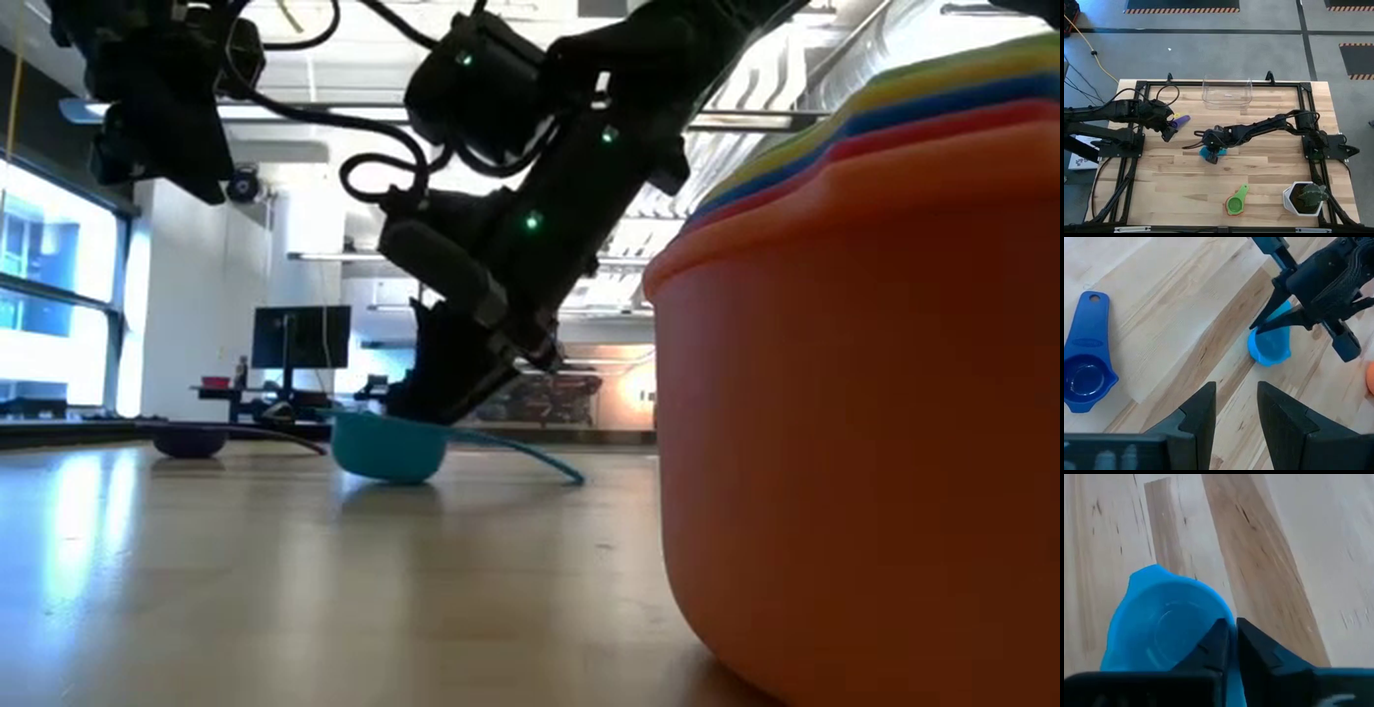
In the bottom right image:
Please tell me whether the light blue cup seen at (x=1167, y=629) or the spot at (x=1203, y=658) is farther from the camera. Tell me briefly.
The light blue cup seen at (x=1167, y=629).

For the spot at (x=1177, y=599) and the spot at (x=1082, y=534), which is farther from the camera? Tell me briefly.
The farther one is the spot at (x=1082, y=534).

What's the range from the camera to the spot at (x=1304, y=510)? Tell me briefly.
Maybe 14.5 centimeters.

